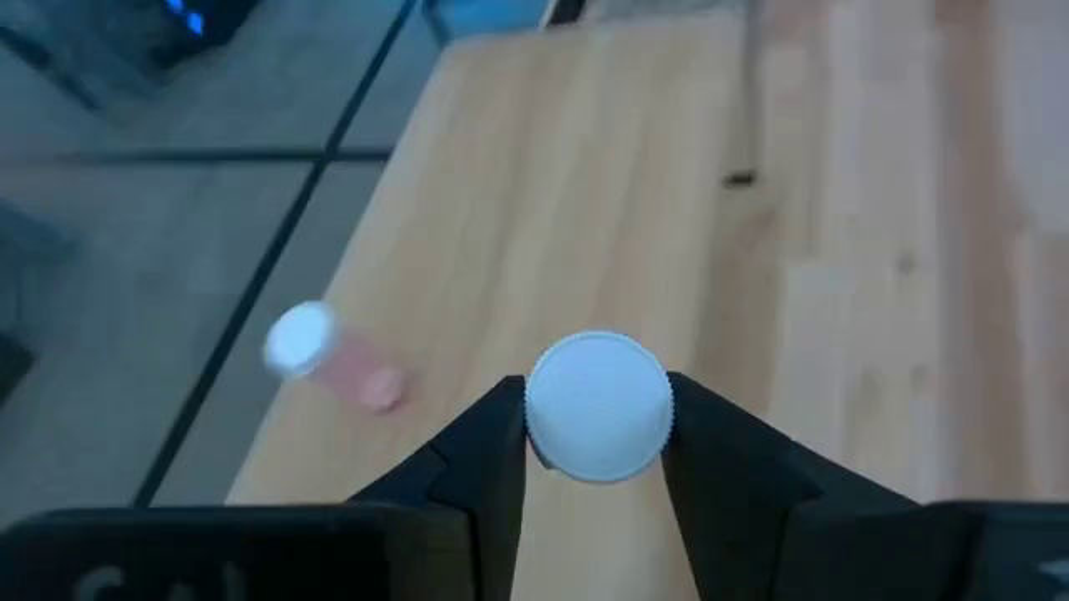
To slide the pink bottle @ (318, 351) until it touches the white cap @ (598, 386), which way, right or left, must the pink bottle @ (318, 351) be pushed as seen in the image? right
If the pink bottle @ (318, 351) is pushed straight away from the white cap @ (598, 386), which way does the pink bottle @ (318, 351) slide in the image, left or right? left
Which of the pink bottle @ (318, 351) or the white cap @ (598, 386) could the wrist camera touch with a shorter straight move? the white cap
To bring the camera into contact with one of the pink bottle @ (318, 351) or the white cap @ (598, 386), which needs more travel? the pink bottle
